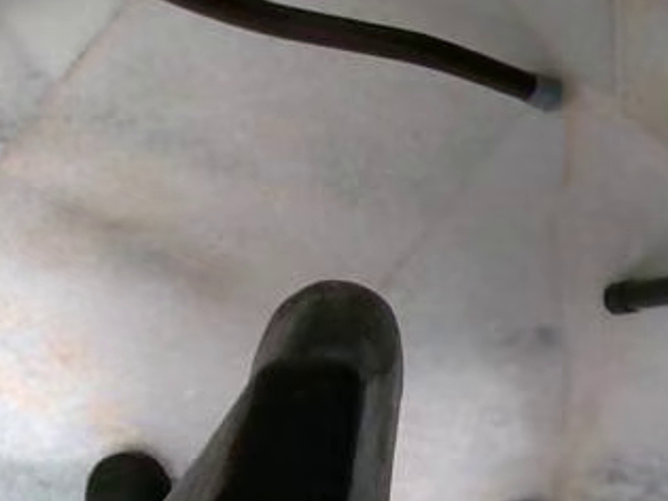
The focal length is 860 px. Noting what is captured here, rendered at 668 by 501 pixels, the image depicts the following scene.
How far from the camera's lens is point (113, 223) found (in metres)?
0.714

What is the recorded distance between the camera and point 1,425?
28.04 inches

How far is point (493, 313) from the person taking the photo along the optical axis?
64.2 centimetres

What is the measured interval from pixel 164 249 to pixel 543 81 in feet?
1.072

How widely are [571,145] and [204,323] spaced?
0.317 metres

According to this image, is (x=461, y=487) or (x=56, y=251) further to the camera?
(x=56, y=251)

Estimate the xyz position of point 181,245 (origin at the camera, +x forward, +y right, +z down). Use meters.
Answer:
(0.698, -0.119, -0.003)

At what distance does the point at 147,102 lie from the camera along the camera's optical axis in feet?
2.368

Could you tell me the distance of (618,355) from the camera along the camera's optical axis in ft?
2.025

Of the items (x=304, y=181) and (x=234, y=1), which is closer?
(x=234, y=1)

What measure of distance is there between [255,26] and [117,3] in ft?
0.739

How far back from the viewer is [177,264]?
2.286 feet

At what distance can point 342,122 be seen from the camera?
0.685m

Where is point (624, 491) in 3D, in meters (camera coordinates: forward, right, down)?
(0.605, 0.214, 0.177)

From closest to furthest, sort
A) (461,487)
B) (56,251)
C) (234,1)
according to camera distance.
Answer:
(234,1) → (461,487) → (56,251)

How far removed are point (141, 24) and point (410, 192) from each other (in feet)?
0.876

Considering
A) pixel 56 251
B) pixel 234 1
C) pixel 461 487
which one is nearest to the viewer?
pixel 234 1

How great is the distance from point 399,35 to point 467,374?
25.2cm

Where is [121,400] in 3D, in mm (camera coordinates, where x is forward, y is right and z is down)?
(692, -165, 119)

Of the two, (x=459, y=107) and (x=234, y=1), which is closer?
(x=234, y=1)

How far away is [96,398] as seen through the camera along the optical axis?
2.286 ft

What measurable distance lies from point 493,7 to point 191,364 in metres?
0.367

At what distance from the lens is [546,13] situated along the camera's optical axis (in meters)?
0.664
